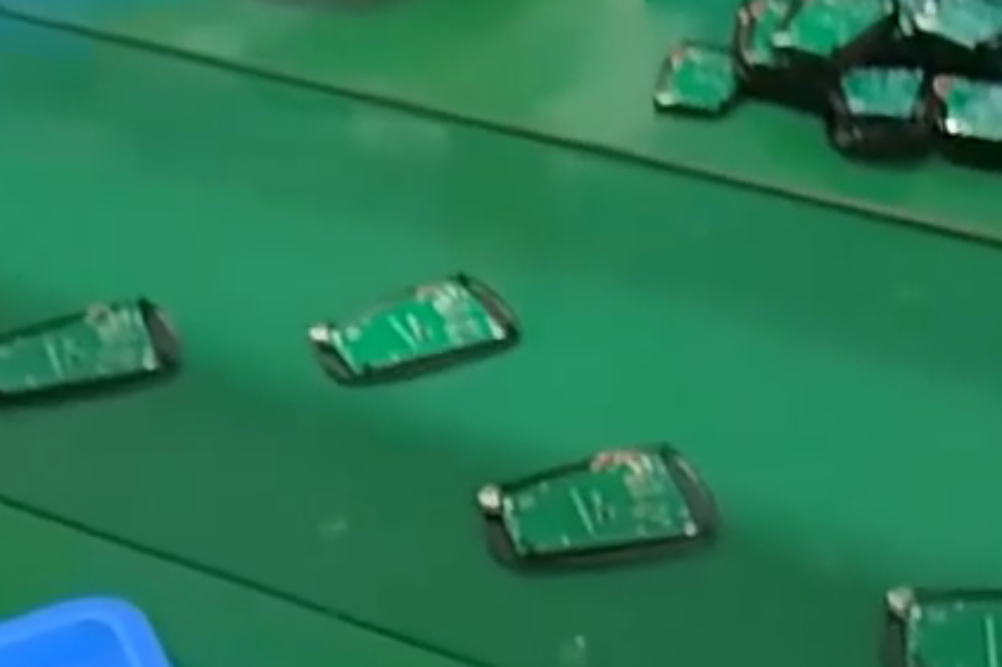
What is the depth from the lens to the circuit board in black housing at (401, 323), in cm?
71.9
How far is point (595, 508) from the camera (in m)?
0.619
